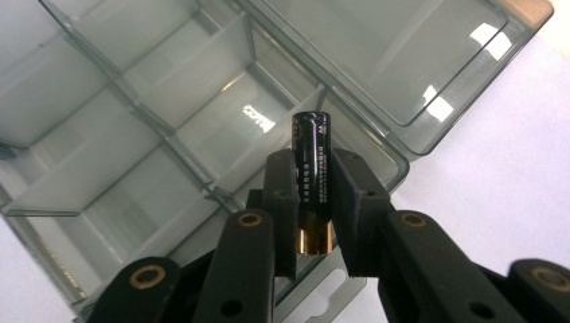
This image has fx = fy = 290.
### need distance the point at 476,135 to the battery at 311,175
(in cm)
12.1 centimeters

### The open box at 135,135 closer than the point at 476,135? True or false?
True

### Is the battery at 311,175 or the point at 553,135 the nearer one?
The battery at 311,175

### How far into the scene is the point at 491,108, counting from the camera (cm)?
16.3 centimeters

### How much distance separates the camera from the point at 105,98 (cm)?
16.4 centimeters

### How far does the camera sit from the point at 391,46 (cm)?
16.9 centimeters

